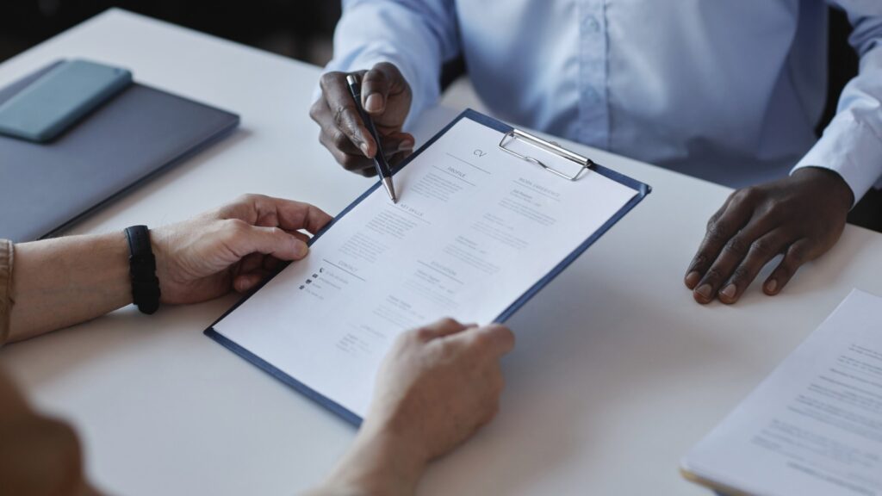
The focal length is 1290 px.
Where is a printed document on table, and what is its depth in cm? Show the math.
Pixel: (421, 259)
Endpoints: (249, 351), (591, 171)
Span in the image = sqrt((591 - 249)**2 + (351 - 171)**2) = 386 px
Actual span ~ 31.4 cm
Depth = focal length * actual span / span in the image = 1290 * 31.4 / 386 = 104.9 cm
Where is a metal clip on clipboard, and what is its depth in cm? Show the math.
Pixel: (548, 149)
Endpoints: (502, 137), (591, 168)
Span in the image = sqrt((591 - 502)**2 + (168 - 137)**2) = 94 px
Actual span ~ 8.0 cm
Depth = focal length * actual span / span in the image = 1290 * 8.0 / 94 = 109.8 cm
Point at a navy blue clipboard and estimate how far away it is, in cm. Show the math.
Pixel: (505, 317)
Endpoints: (247, 359), (618, 172)
Span in the image = sqrt((618 - 247)**2 + (359 - 172)**2) = 415 px
Actual span ~ 32.7 cm
Depth = focal length * actual span / span in the image = 1290 * 32.7 / 415 = 101.6 cm
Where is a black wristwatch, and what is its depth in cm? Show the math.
Pixel: (143, 270)
Endpoints: (136, 226), (148, 314)
Span in the image = sqrt((148 - 136)**2 + (314 - 226)**2) = 89 px
Actual span ~ 7.4 cm
Depth = focal length * actual span / span in the image = 1290 * 7.4 / 89 = 107.3 cm
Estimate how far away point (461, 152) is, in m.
1.117
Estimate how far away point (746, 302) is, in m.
1.085
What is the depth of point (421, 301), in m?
1.027
